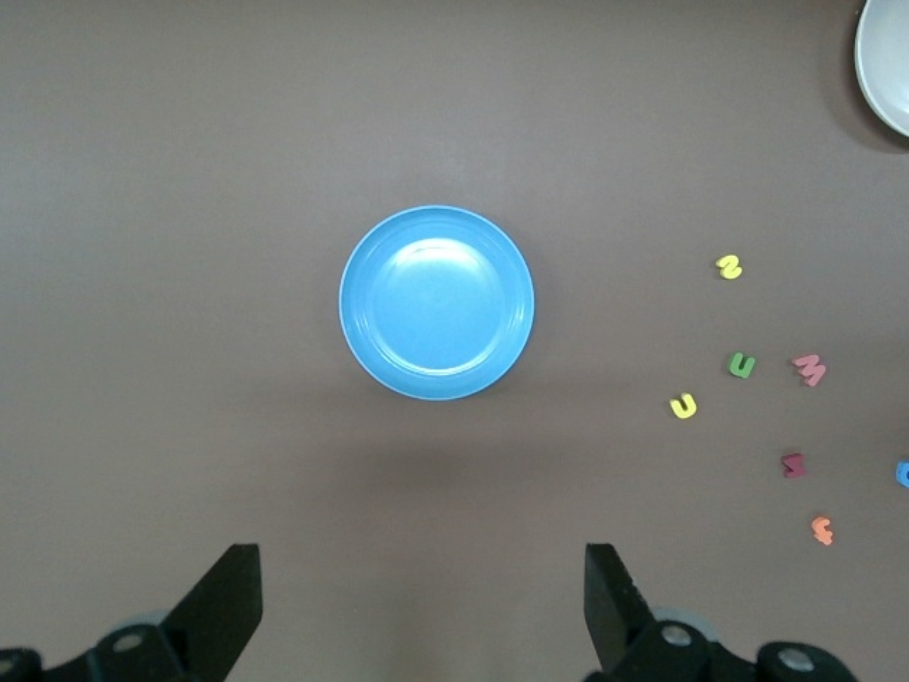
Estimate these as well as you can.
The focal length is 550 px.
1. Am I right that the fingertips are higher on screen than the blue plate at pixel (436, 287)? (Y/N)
N.
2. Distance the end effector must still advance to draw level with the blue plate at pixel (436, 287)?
41.8 cm in the pointing direction.
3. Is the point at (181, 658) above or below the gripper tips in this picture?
The point at (181, 658) appears below the gripper tips in the picture.
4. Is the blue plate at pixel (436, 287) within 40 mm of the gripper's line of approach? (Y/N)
N
